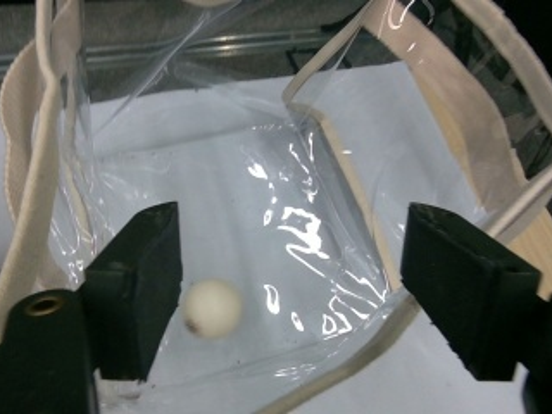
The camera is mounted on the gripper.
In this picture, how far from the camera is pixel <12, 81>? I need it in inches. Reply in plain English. Along the camera's viewing axis, pixel <12, 81> is 6.1 in out.
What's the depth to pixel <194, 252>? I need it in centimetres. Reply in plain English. The range from the camera to pixel <194, 252> is 31.2 cm.
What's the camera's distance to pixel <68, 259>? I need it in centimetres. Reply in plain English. The camera is separated from pixel <68, 259> by 28.0 cm.
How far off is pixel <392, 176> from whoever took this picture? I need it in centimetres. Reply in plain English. The depth of pixel <392, 176> is 37.5 cm.
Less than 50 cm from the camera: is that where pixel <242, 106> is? yes
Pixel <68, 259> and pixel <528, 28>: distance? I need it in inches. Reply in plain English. The estimated distance from pixel <528, 28> to pixel <68, 259> is 62.8 in.
